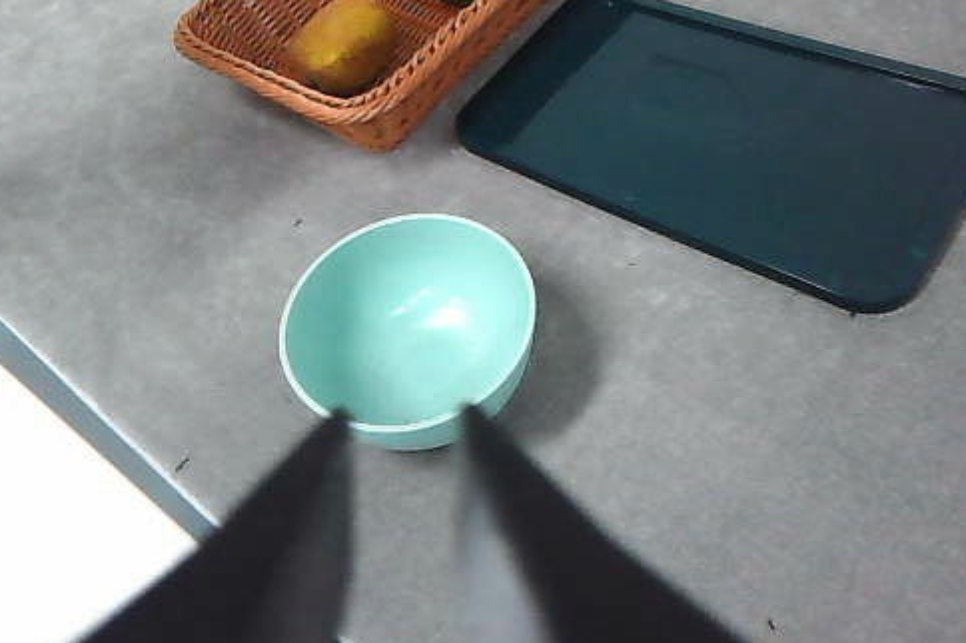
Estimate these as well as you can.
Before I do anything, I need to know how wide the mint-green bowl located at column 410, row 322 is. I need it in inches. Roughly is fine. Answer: roughly 4 inches
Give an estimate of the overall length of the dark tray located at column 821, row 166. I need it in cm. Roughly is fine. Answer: Roughly 27 centimeters at its longest.
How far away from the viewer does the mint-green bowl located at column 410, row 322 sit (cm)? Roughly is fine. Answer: Depth: 45 centimeters.
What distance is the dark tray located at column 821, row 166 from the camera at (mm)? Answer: About 471 millimeters.
